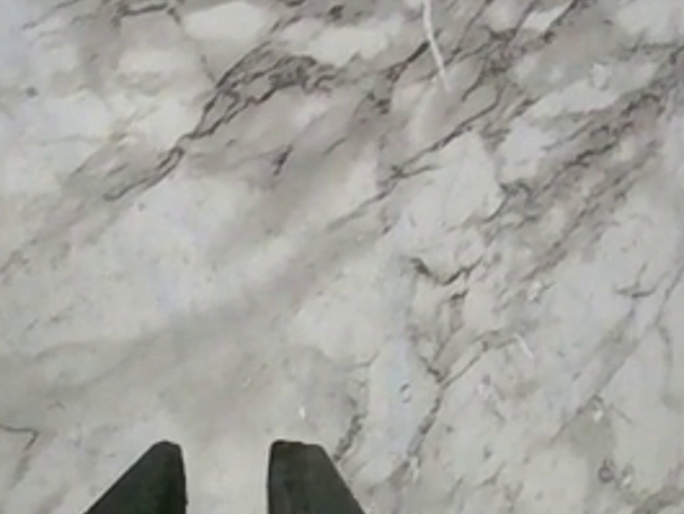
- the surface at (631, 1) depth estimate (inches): 13.8
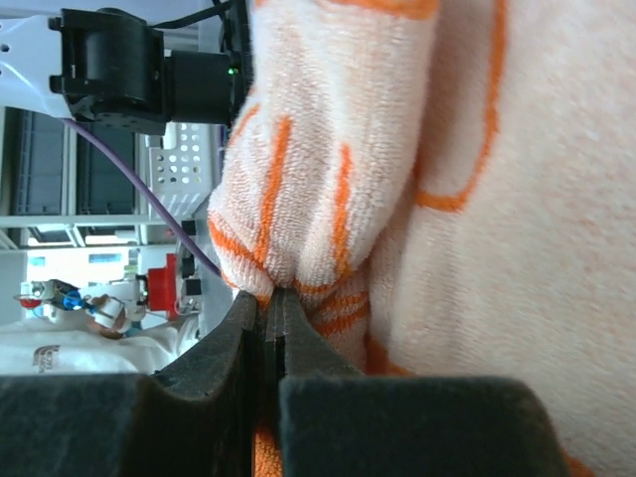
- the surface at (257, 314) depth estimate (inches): 4.6
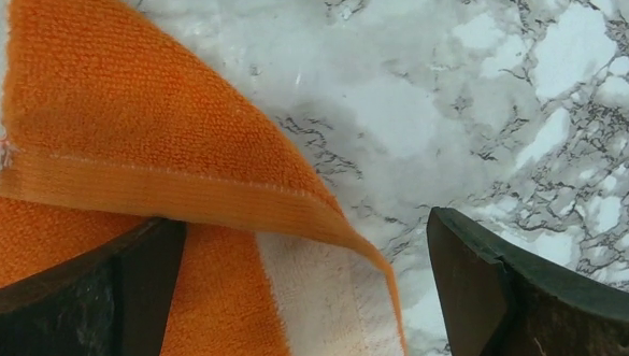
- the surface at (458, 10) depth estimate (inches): 7.3
